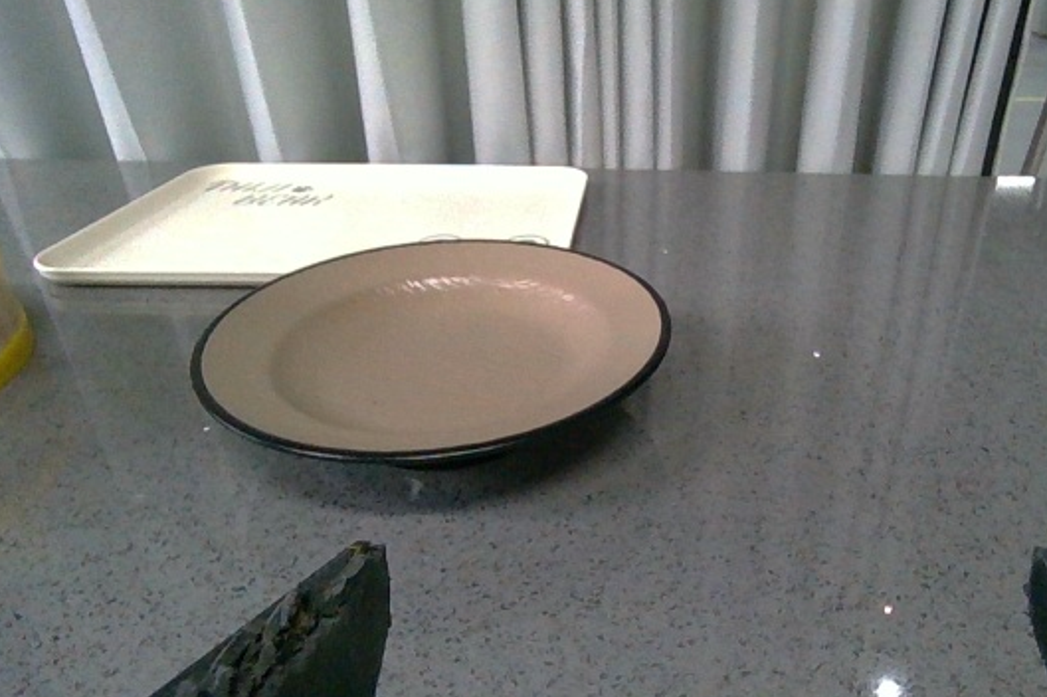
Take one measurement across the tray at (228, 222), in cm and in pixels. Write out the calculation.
Real span ≈ 38.2 cm
Edge pixels: (83, 228), (577, 215)
Span in the image = √((577 - 83)² + (228 - 215)²) = 494 px
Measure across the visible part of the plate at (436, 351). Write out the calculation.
Real span ≈ 21.2 cm
Edge pixels: (194, 354), (664, 354)
Span in the image = 664 - 194 = 470 px
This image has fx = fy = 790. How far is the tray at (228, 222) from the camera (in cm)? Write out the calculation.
Distance = focal length × real span / span in the image = 790 × 38.2 / 494 = 61.1 cm
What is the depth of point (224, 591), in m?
0.296
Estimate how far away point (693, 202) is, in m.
0.697
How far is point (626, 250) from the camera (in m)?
0.602
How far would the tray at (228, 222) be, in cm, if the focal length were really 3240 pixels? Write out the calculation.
Distance = focal length × real span / span in the image = 3240 × 38.2 / 494 = 250.5 cm
